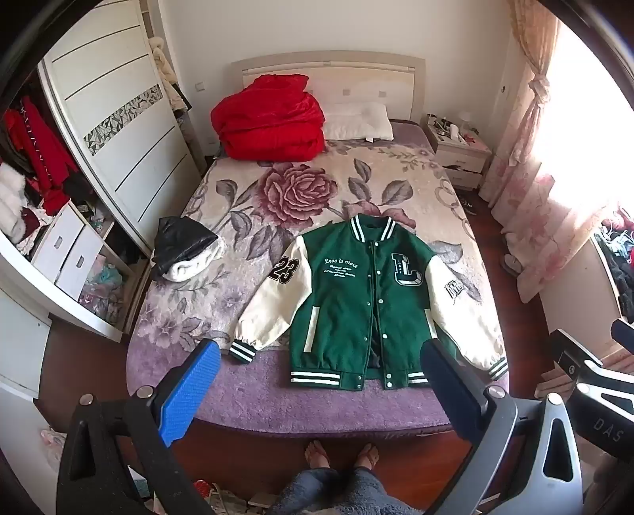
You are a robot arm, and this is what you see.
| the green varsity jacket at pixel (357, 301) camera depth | 832 mm |
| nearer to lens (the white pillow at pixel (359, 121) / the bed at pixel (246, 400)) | the bed |
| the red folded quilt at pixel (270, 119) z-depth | 1177 mm |
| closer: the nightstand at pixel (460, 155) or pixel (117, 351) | pixel (117, 351) |
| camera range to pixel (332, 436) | 644 mm |
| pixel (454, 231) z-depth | 1030 mm |
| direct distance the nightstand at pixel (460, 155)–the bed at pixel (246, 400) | 2224 mm |
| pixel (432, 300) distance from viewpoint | 849 mm |
